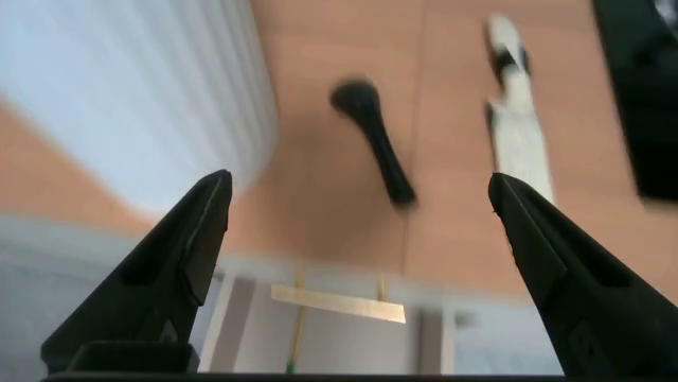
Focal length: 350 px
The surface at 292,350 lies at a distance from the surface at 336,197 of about 38.3 cm.
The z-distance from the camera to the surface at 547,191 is 29.1 cm.
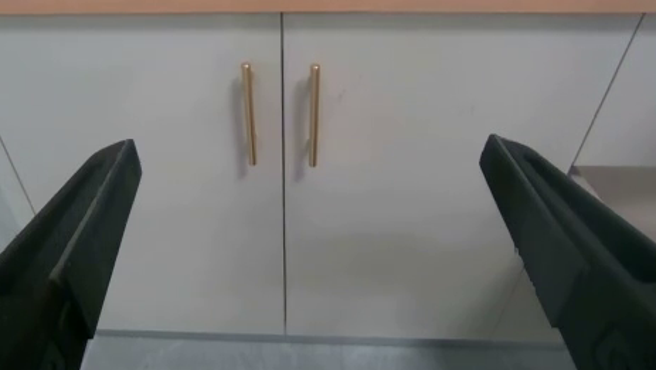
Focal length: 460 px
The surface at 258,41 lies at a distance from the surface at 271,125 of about 10.9 cm.
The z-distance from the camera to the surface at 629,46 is 51.8 cm.
